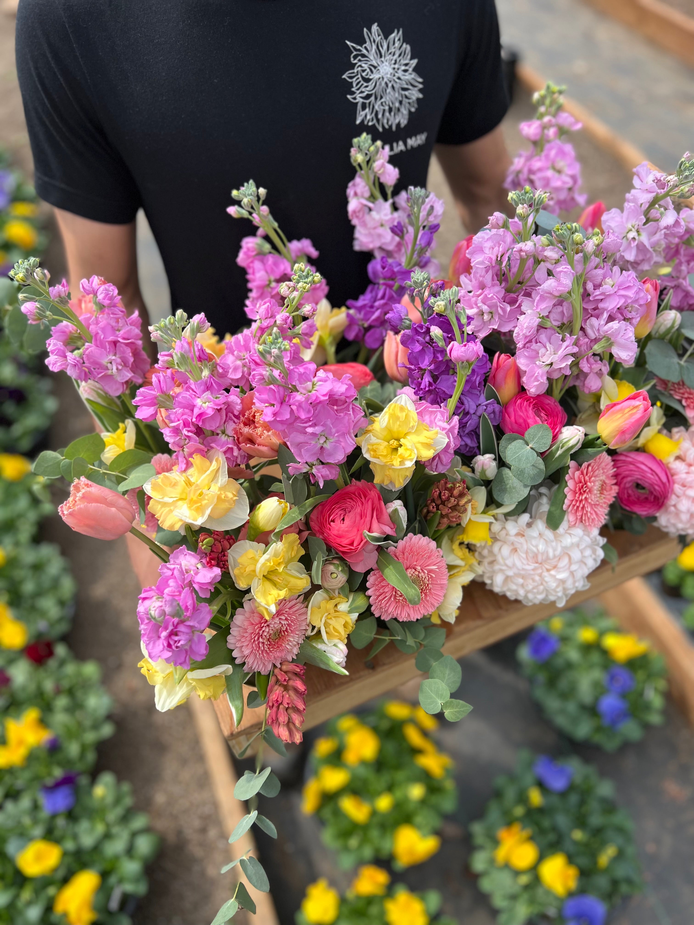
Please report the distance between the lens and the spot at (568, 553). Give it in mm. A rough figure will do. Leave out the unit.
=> 775
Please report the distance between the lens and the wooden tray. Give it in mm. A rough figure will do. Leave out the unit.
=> 867
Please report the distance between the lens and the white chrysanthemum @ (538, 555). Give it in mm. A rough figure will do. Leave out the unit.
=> 768
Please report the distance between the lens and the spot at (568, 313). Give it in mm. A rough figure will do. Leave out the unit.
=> 706
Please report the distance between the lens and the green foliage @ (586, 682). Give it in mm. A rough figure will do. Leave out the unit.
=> 1594
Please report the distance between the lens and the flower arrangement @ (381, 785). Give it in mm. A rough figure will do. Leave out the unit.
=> 1505
